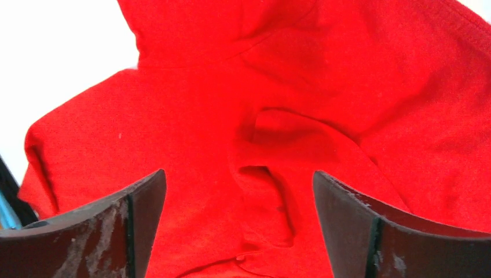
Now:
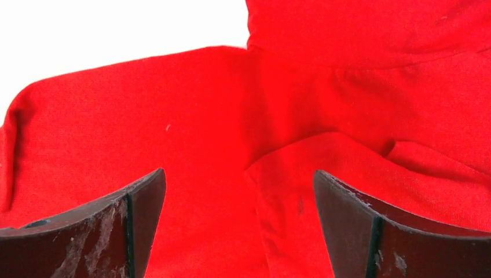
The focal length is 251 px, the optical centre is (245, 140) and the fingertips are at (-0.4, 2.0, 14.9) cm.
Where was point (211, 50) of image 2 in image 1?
[121, 74]
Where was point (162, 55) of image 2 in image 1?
[94, 85]
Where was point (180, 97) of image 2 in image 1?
[118, 113]
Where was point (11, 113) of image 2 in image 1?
[28, 149]
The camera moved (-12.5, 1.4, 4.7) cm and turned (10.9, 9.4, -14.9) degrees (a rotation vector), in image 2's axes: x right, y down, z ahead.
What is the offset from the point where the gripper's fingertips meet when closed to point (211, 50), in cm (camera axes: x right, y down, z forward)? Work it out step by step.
Match in image 1: (121, 74)
Lens distortion: small
With the camera's turn undone = (121, 74) rotated by (-10.9, -9.4, 14.9) degrees = (89, 83)
Disparity in x = 89 - 211 = -122 px
Pixels from centre = 89 - 245 = -156 px
Depth = (focal length * move right - pixels from centre * move ahead) / disparity = (251 * (-12.5) - (-156) * 4.7) / (-122) = (-3137.5 - (-733.2)) / (-122) = -2404.3 / (-122) = 19.7 cm
Right of the camera = (x - centre x) * depth / focal length = (211 - 245) * 19.7 / 251 = -2.7 cm
Down from the camera = (y - centre y) * depth / focal length = (50 - 140) * 19.7 / 251 = -7.1 cm
From the fingertips = (right, down, depth) - fingertips = (-2.7, -7.1, 19.7) - (-0.4, 2.0, 14.9) = (-2.3, -9.1, 4.8) cm
Between the fingers? no
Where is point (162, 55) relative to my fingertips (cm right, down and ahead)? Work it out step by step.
Match in image 1: (94, 85)
Lens distortion: small
With the camera's turn undone = (94, 85) rotated by (-10.9, -9.4, 14.9) degrees = (55, 85)
Disparity in x = 55 - 162 = -107 px
Pixels from centre = 55 - 245 = -190 px
Depth = (focal length * move right - pixels from centre * move ahead) / disparity = (251 * (-12.5) - (-190) * 4.7) / (-107) = (-3137.5 - (-893)) / (-107) = -2244.5 / (-107) = 21.0 cm
Right of the camera = (x - centre x) * depth / focal length = (162 - 245) * 21.0 / 251 = -6.9 cm
Down from the camera = (y - centre y) * depth / focal length = (55 - 140) * 21.0 / 251 = -7.1 cm
From the fingertips = (right, down, depth) - fingertips = (-6.9, -7.1, 21.0) - (-0.4, 2.0, 14.9) = (-6.5, -9.1, 6.1) cm
Between the fingers? no
